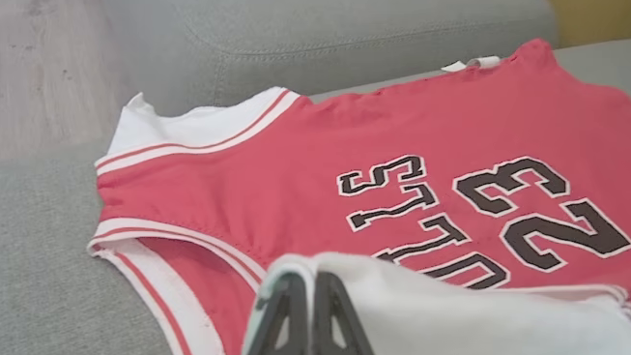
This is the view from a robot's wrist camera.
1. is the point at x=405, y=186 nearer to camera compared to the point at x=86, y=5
Yes.
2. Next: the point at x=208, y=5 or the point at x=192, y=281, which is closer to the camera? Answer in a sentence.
Comparing the point at x=208, y=5 with the point at x=192, y=281, the nearer to the camera is the point at x=192, y=281.
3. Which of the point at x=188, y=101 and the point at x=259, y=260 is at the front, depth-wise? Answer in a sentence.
Of the point at x=188, y=101 and the point at x=259, y=260, the lower depth value goes to the point at x=259, y=260.
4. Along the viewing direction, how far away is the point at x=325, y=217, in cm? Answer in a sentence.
Along the camera's viewing axis, the point at x=325, y=217 is 28.0 centimeters out.
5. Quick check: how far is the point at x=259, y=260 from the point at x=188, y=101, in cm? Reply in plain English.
Straight-line distance, the point at x=259, y=260 to the point at x=188, y=101: 35.6 centimeters.
